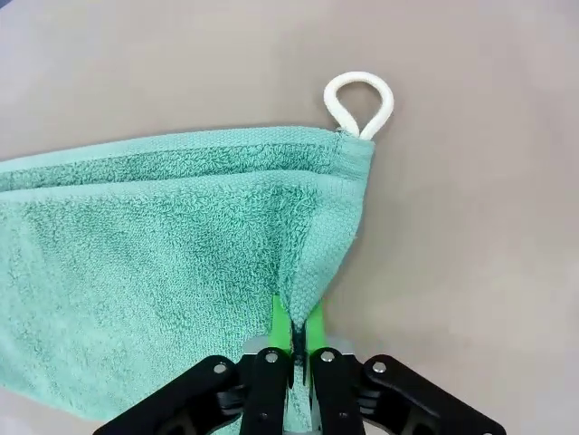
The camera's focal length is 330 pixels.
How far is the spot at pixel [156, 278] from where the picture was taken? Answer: Somewhere near 14.5 cm.
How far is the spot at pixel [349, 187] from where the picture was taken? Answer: Somewhere near 12.9 cm.
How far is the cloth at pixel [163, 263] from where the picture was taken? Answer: Somewhere near 14.3 cm.
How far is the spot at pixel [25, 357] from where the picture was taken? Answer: Somewhere near 16.7 cm.
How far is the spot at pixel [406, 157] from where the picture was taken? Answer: Somewhere near 13.9 cm.
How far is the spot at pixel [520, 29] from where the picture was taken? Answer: Somewhere near 11.8 cm.
